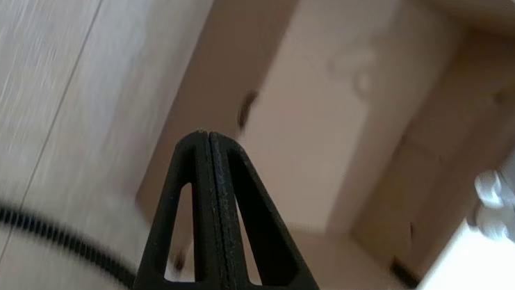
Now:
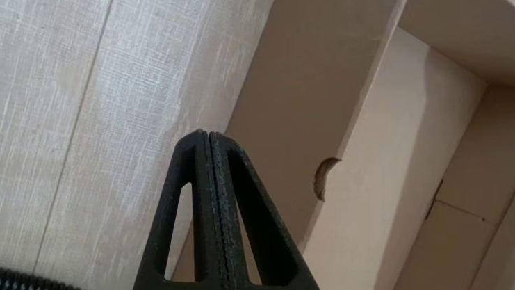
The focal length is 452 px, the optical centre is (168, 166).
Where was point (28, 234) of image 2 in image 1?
[18, 181]
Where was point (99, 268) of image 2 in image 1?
[73, 212]
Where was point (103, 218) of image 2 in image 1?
[78, 177]
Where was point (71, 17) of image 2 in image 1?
[63, 18]
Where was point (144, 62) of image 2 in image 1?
[122, 57]
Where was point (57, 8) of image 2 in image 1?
[52, 10]
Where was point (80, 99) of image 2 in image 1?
[66, 83]
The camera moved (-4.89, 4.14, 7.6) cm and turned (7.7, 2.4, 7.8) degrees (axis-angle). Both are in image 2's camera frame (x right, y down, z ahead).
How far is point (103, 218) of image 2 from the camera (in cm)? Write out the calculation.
Same point in image 1: (78, 177)
Lens distortion: small
With the camera's turn undone = (78, 177) rotated by (-7.7, -2.4, -7.8) degrees = (63, 252)
Shift in x = 63 - 103 = -40 px
Pixels from centre = 63 - 168 = -105 px
Depth = (focal length * move right - pixels from centre * move ahead) / shift = (452 * (-4.89) - (-105) * 7.6) / (-40) = (-2210.28 - (-798)) / (-40) = -1412.28 / (-40) = 35.3 cm
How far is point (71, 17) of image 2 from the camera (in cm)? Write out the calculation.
Same point in image 1: (63, 18)
Lens distortion: small
With the camera's turn undone = (63, 18) rotated by (-7.7, -2.4, -7.8) degrees = (32, 98)
Shift in y = 98 - 17 = 81 px
Pixels from centre = 98 - 166 = -68 px
Depth = (focal length * move down - pixels from centre * move ahead) / shift = (452 * 4.14 - (-68) * 7.6) / 81 = (1871.28 - (-516.8)) / 81 = 2388.08 / 81 = 29.5 cm
